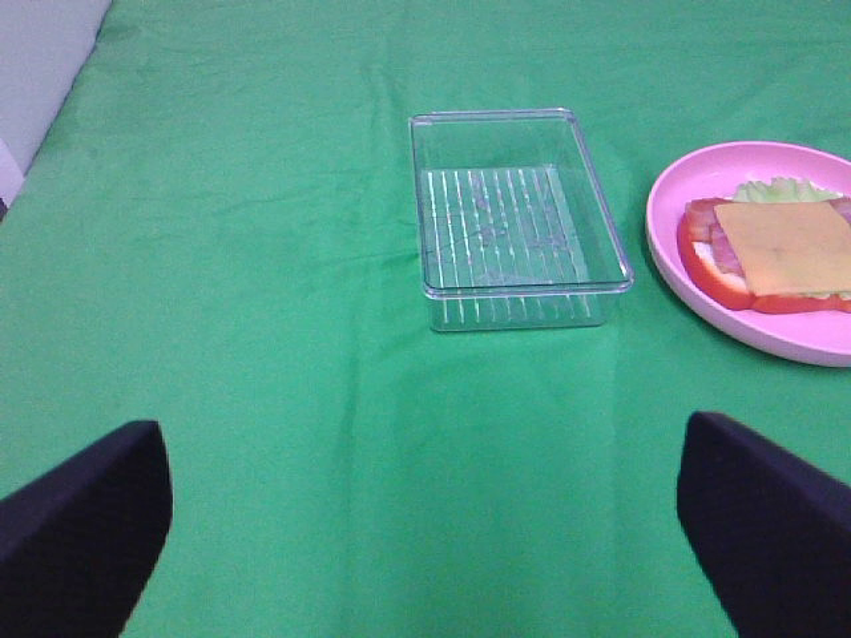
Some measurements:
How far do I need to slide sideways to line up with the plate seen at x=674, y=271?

right by 0.175 m

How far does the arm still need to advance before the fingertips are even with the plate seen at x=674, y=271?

0.317 m

